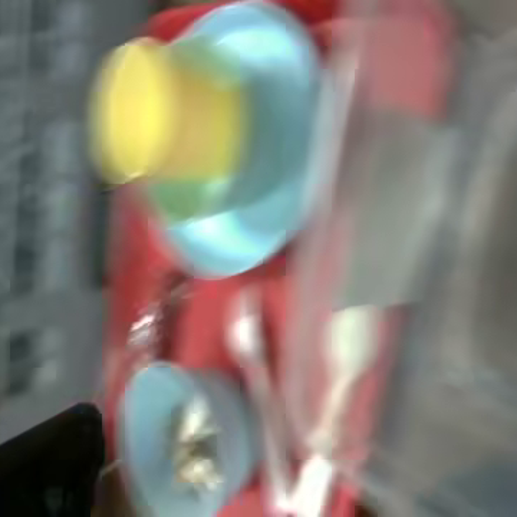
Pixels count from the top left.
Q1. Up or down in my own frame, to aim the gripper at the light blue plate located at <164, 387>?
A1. Down

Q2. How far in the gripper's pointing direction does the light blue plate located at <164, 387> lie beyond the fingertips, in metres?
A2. 0.219 m

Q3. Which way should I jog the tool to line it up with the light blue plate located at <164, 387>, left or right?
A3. Left

